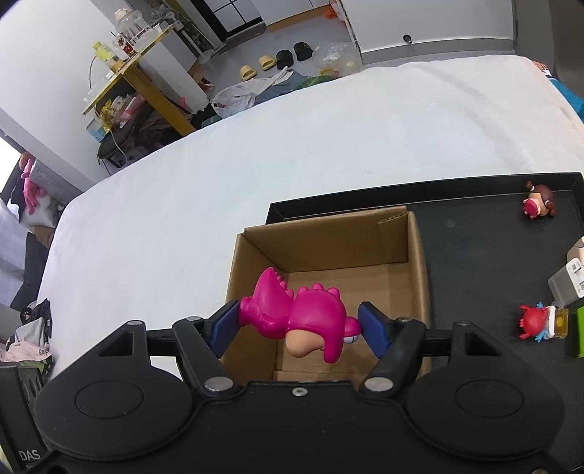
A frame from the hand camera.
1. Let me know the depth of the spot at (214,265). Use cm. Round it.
38 centimetres.
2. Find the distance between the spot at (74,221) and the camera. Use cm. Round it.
That's 82 centimetres.
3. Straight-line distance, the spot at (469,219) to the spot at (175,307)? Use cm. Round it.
Somewhere around 41 centimetres.
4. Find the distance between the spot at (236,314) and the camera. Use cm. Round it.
It's about 13 centimetres away.
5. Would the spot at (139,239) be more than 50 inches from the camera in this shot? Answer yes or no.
no
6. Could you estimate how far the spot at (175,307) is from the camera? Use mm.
Close to 380 millimetres.
